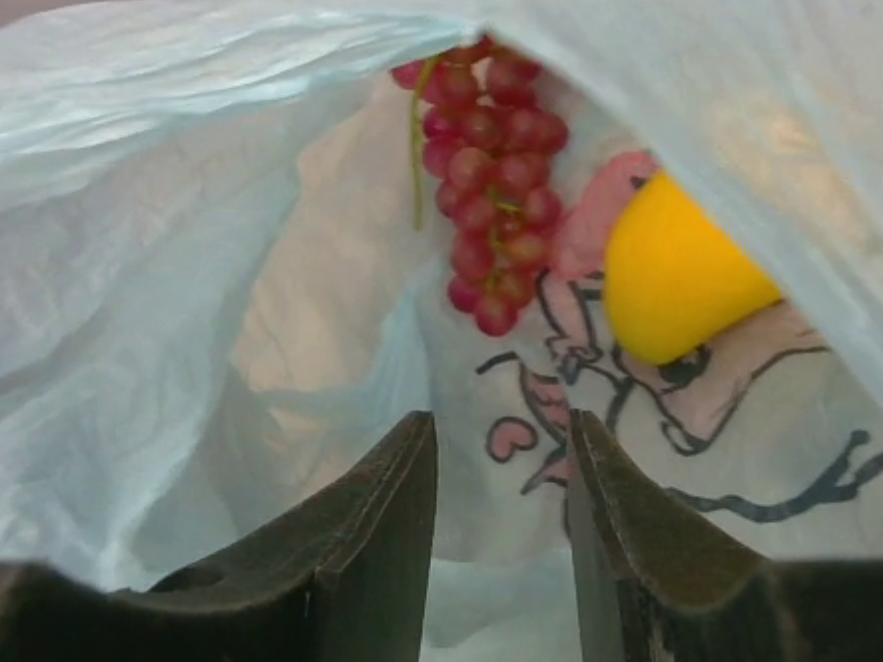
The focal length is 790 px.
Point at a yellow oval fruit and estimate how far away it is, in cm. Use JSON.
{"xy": [682, 284], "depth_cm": 26.2}
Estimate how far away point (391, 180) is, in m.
0.377
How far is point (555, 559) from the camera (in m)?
0.306
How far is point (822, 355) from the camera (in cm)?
28.6
